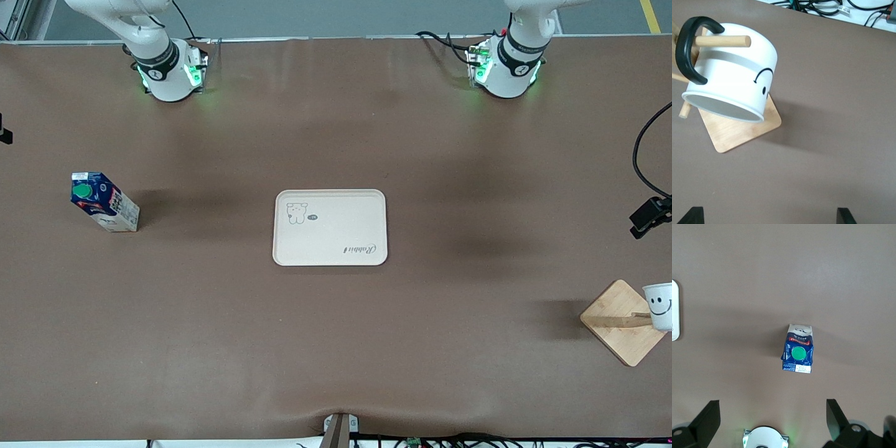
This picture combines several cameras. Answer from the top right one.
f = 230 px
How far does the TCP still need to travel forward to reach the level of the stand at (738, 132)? About 348 millimeters.
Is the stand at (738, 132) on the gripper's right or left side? Left.
